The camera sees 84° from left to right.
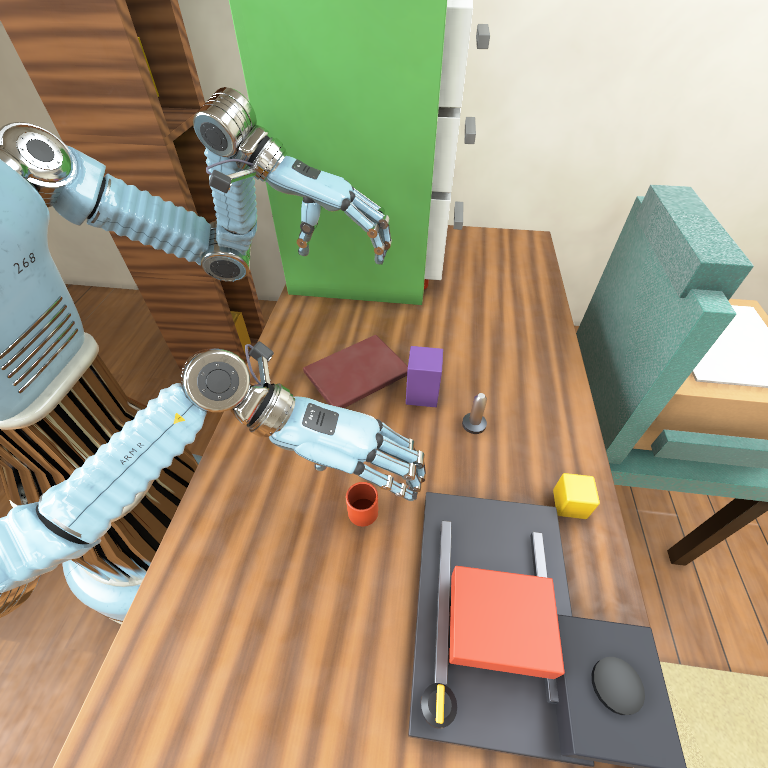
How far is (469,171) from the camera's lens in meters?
1.640

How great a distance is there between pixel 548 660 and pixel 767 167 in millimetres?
1886

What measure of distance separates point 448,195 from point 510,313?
0.301 meters

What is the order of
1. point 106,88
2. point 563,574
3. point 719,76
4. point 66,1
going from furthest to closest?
point 719,76 → point 106,88 → point 66,1 → point 563,574

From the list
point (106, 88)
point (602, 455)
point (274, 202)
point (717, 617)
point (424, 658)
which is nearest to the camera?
point (424, 658)

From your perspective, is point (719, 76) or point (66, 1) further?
point (719, 76)

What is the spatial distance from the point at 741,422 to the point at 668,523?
68.5cm

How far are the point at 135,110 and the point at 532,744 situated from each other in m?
1.482

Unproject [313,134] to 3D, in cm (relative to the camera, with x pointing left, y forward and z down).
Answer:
(12.8, 77.4, -45.1)

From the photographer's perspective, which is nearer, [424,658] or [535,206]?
[424,658]

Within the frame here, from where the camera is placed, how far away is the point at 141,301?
2237 mm

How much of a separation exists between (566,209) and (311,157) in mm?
1270

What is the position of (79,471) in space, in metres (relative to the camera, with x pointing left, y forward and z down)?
(0.301, 0.423, 0.087)

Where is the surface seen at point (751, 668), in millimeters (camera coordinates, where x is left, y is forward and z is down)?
(-996, 1159, 771)

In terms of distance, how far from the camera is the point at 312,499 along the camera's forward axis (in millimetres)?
690

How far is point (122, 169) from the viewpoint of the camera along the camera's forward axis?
1.205m

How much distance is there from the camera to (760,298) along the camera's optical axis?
6.145 feet

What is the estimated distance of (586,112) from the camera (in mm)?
1451

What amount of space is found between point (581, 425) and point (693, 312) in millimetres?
257

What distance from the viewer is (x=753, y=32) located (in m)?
1.252

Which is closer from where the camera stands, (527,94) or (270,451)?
(270,451)

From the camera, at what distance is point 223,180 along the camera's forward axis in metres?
0.585

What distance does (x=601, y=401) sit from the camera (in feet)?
3.374
